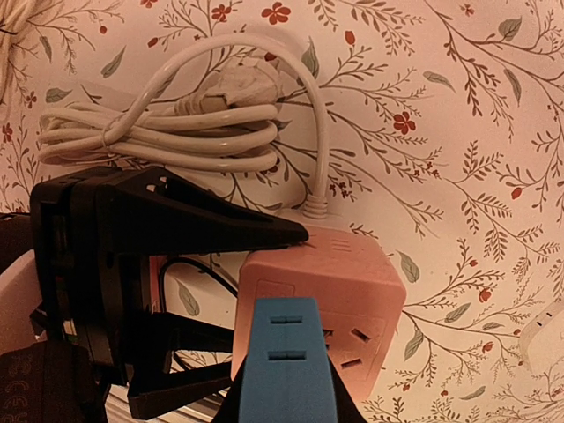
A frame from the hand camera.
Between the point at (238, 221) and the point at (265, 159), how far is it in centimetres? 5.6 centimetres.
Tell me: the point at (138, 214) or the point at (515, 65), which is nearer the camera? The point at (138, 214).
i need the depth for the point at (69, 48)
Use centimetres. 17.1 centimetres.
